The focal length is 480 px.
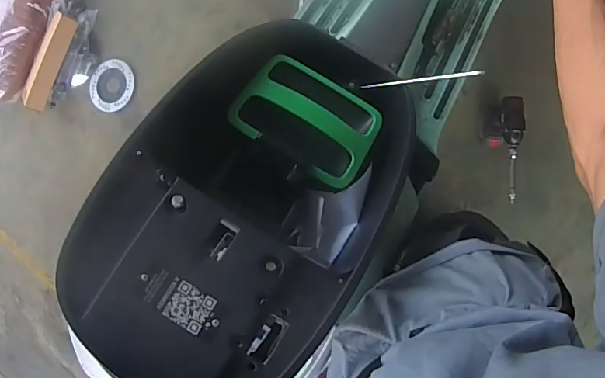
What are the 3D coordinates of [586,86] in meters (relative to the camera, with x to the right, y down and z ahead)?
(0.247, -0.082, 0.358)

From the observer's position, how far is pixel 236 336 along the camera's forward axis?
1.370 feet

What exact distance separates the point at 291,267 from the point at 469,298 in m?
0.182

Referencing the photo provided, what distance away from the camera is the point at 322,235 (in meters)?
0.583

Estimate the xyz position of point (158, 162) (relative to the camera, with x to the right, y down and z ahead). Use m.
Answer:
(-0.149, -0.023, 0.479)

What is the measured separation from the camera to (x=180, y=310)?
0.413 metres

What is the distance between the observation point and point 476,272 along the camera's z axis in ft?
1.593

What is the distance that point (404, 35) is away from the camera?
38.23 inches

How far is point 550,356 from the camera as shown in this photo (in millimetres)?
267

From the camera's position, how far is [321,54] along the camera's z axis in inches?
25.37

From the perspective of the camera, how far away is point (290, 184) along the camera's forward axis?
22.13 inches

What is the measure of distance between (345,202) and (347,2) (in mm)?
621

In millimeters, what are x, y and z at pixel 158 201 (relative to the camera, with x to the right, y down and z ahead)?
(-138, 16, 449)

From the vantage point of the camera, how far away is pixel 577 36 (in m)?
0.374
